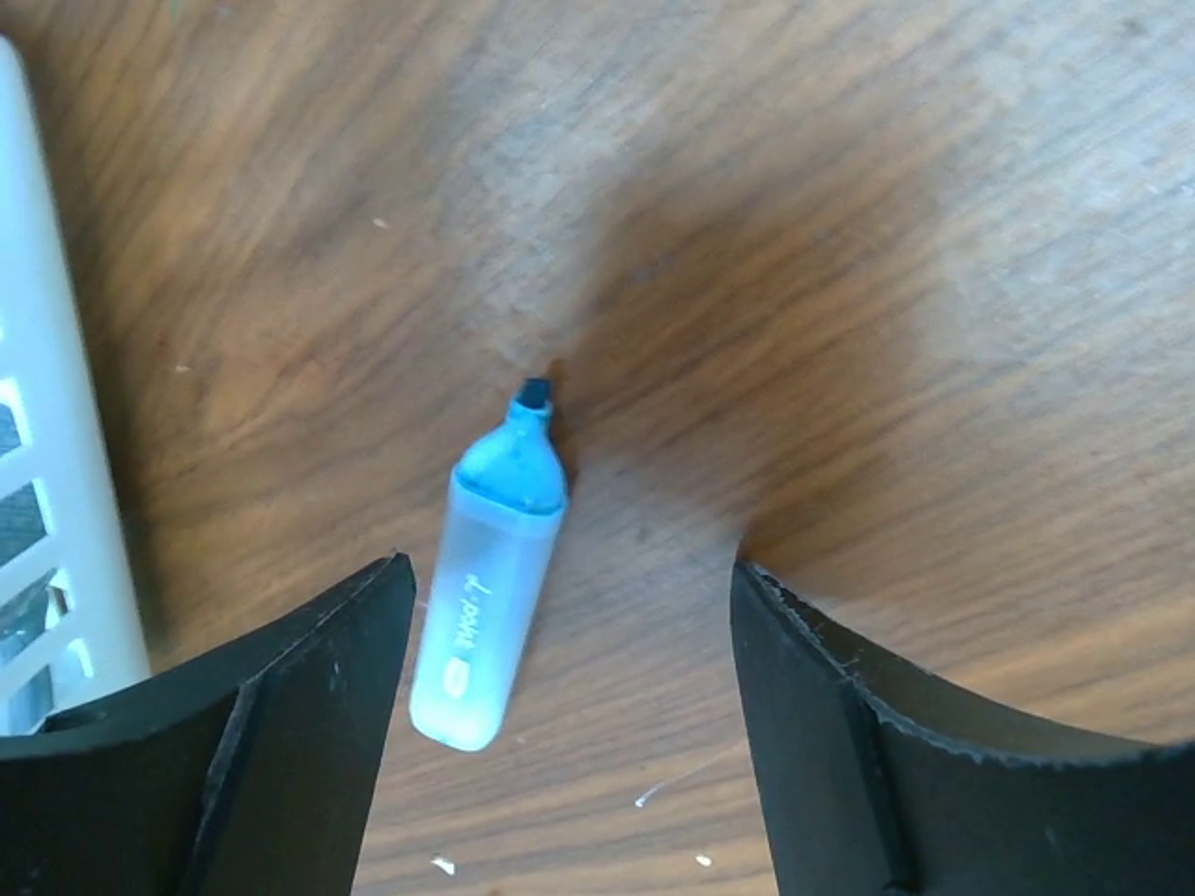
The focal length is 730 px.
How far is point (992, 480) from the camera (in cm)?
12.8
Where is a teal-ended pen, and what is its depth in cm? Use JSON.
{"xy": [508, 493], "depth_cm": 14.1}
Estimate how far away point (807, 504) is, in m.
0.139
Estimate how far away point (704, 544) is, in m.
0.149
